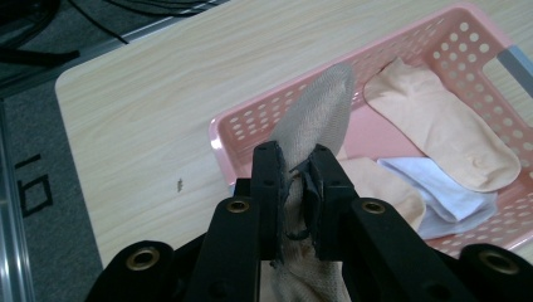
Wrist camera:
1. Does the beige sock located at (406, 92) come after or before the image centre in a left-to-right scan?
After.
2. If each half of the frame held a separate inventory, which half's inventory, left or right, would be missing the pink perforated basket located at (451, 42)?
Left.
